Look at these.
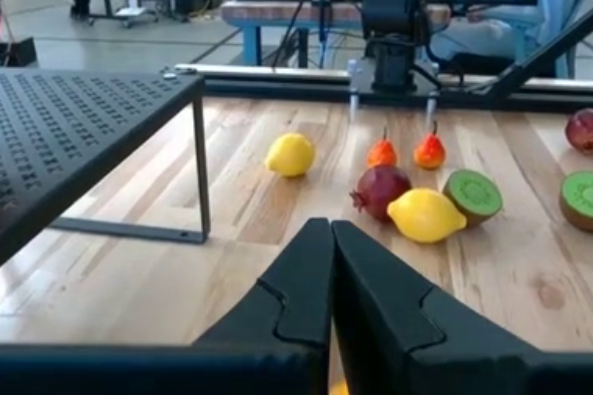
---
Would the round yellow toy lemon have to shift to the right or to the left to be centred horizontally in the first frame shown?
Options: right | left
left
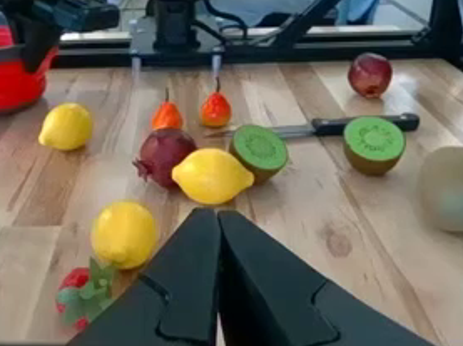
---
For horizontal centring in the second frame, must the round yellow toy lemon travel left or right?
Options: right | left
right
